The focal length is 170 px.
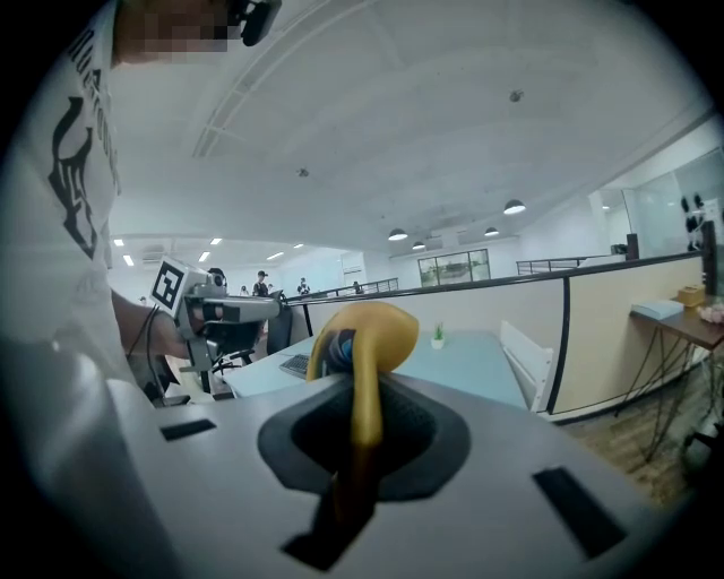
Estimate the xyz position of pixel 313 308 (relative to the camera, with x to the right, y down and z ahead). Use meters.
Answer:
(-0.459, 0.186, 1.382)

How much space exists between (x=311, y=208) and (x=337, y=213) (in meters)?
0.812

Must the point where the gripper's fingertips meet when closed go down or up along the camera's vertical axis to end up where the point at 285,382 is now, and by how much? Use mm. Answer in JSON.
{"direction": "down", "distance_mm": 355}

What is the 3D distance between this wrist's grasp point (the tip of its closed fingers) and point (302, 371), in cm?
70.7

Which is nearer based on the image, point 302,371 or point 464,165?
point 302,371

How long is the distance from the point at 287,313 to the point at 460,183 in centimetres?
492.8

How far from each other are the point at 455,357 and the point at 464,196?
210.11 inches

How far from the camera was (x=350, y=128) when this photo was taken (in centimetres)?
211.5

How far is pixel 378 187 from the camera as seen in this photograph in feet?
12.313

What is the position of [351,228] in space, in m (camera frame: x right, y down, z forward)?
(-0.511, -1.699, 4.874)

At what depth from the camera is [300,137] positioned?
2.077m

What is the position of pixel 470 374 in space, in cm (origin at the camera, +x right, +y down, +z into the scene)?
(35.0, 30.6, 49.5)

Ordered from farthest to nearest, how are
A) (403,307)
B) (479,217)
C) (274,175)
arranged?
(479,217), (274,175), (403,307)

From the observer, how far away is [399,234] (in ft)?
14.242

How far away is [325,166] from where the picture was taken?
284.8cm

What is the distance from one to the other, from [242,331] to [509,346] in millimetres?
899

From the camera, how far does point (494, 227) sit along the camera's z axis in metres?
5.293

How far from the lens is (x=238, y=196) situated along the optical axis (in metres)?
2.276

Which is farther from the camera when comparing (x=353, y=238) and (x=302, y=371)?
(x=353, y=238)

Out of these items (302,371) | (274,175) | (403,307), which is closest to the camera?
(302,371)

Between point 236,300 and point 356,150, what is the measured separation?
3458 millimetres

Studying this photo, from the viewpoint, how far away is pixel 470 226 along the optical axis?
229.90 inches

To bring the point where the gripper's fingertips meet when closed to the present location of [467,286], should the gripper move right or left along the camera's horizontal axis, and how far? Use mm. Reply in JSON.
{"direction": "right", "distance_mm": 562}

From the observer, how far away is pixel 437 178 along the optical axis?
11.768 feet

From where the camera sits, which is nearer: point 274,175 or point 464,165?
point 274,175

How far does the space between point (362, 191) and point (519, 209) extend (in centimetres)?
379.6

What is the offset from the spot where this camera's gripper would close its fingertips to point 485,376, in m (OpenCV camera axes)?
(0.399, 0.248, 0.355)
